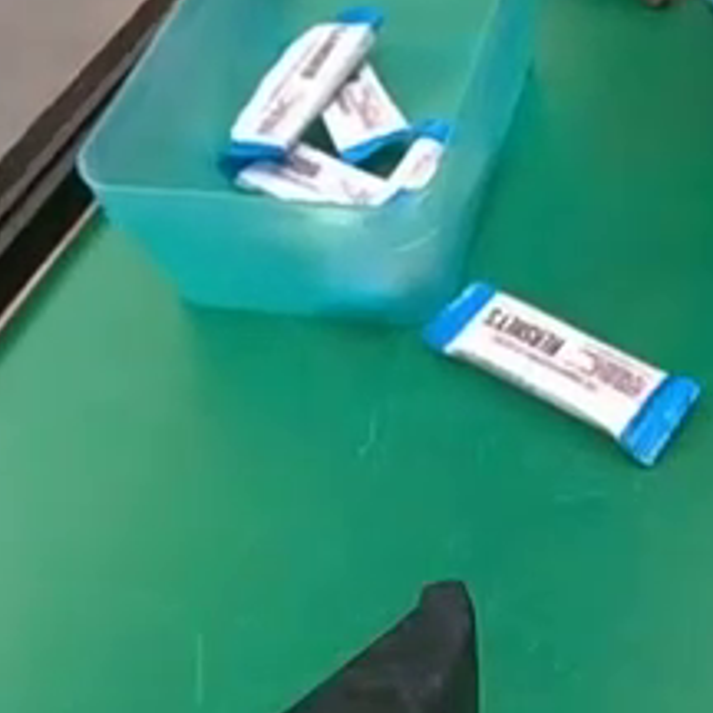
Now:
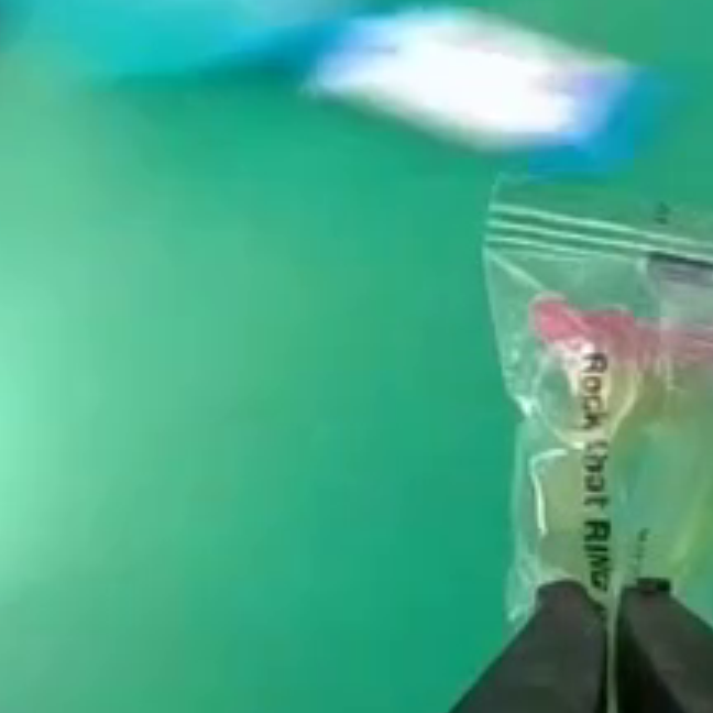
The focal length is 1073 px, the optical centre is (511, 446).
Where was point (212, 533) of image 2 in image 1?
out of view
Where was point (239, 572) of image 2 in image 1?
out of view
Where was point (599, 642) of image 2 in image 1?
on the gripper
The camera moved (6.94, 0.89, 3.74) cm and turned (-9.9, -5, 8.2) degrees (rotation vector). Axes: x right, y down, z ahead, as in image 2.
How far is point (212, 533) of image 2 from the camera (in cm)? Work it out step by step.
In image 1: out of view, so can't triangulate
Depth by eye ≈ 28.0 cm
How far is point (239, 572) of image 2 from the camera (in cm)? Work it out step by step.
In image 1: out of view, so can't triangulate
Depth by eye ≈ 27.3 cm
